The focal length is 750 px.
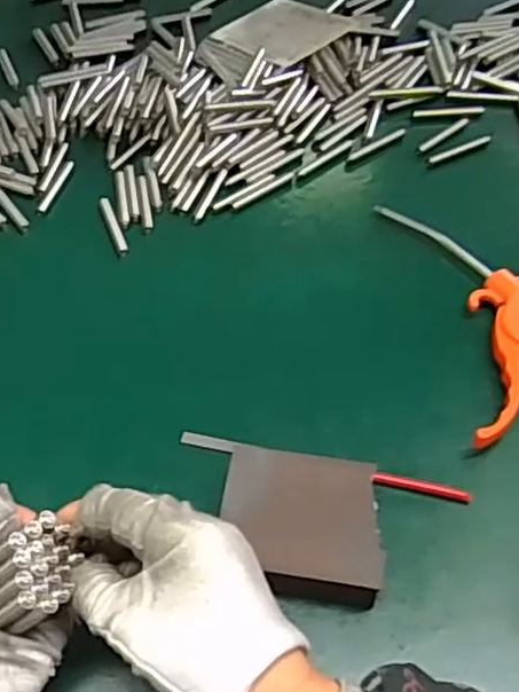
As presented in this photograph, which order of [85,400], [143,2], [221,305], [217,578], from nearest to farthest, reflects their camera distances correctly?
[217,578] < [85,400] < [221,305] < [143,2]

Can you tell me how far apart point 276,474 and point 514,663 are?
14.4 cm

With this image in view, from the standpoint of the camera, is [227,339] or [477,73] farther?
[477,73]

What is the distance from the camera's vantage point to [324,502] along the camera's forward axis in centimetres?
37.6

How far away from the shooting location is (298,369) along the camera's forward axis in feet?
1.543

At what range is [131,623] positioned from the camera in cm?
28.2

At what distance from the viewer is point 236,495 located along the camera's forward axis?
1.234ft

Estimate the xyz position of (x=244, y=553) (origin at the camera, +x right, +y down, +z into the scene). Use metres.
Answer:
(-0.006, 0.085, 0.303)

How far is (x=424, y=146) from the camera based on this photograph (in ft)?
2.023

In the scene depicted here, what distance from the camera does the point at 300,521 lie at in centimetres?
36.9

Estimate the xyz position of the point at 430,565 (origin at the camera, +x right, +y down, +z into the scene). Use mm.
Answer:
(87, 113, 383)

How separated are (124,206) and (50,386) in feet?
0.532

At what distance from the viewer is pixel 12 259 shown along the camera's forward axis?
525mm

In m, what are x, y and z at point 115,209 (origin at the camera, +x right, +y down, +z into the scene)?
(-0.106, -0.099, 0.552)

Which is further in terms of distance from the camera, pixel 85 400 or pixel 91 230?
pixel 91 230

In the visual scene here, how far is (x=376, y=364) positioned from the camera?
1.564 ft

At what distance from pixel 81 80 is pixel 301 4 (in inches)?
9.52

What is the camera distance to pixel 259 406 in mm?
450

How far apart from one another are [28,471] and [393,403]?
219 mm

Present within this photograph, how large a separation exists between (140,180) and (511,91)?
0.330 m

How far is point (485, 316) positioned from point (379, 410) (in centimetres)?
10.2

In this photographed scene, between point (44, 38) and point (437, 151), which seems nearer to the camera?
point (437, 151)

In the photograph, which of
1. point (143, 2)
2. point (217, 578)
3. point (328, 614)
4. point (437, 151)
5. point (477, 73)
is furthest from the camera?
point (143, 2)
